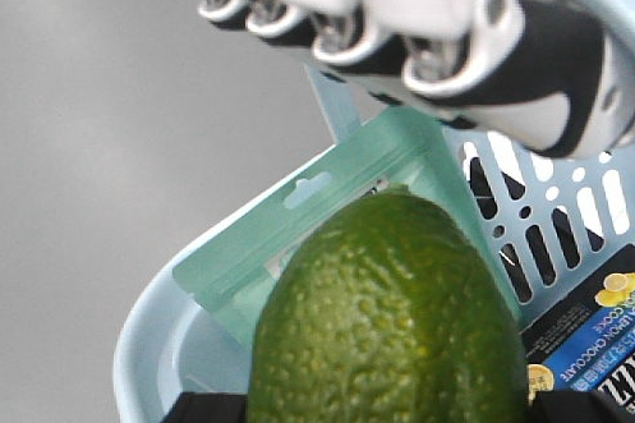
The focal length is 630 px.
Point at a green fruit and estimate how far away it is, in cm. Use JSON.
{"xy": [386, 418], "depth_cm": 10.2}
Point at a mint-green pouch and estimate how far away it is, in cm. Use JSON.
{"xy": [230, 274], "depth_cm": 30.8}
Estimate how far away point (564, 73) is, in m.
0.101
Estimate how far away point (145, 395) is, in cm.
27.5
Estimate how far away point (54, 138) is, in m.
1.352
